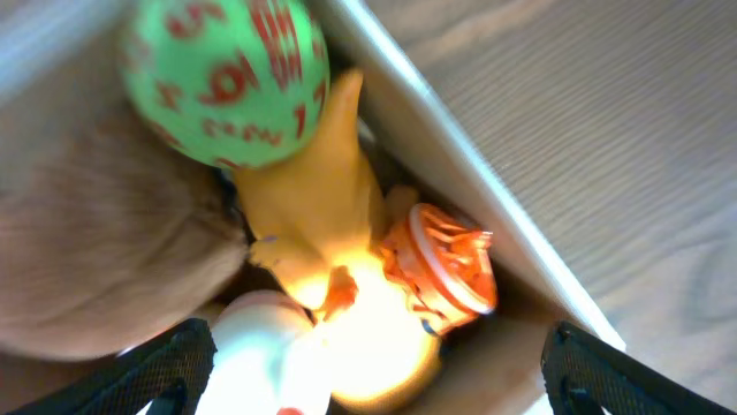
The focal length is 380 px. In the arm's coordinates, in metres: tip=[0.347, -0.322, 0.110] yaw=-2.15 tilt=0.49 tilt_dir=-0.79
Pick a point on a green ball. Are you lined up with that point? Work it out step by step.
Green ball: at (223, 62)
Where the gripper would land: (354, 299)
Gap right in the picture ≈ -0.040 m
Gap up in the picture ≈ 0.074 m
Picture right, in the arm's axes = (cos(yaw), sin(yaw)) = (cos(-2.15), sin(-2.15)) = (-0.547, -0.837)
Picture up, in the arm's axes = (-sin(yaw), cos(yaw)) = (0.837, -0.547)
Move = gap right × picture right + gap up × picture up = -0.040 × (-0.547, -0.837) + 0.074 × (0.837, -0.547) = (0.084, -0.007) m
Goal = tip + move = (0.347, -0.322) + (0.084, -0.007) = (0.431, -0.329) m
Distance to move = √(0.084² + (-0.007)²) = 0.084 m
Lined up (within 0.02 m)? 0.084 ≥ 0.02, so no
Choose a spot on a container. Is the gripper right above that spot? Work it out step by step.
Container: at (60, 82)
Where the gripper would land: (354, 299)
Gap right in the picture ≈ -0.095 m
Gap up in the picture ≈ 0.072 m
Picture right, in the arm's axes = (cos(yaw), sin(yaw)) = (cos(-2.15), sin(-2.15)) = (-0.547, -0.837)
Picture up, in the arm's axes = (-sin(yaw), cos(yaw)) = (0.837, -0.547)
Move = gap right × picture right + gap up × picture up = -0.095 × (-0.547, -0.837) + 0.072 × (0.837, -0.547) = (0.112, 0.040) m
Goal = tip + move = (0.347, -0.322) + (0.112, 0.040) = (0.459, -0.282) m
Distance to move = √(0.112² + 0.040²) = 0.119 m
Lined up (within 0.02 m)? 0.119 ≥ 0.02, so no
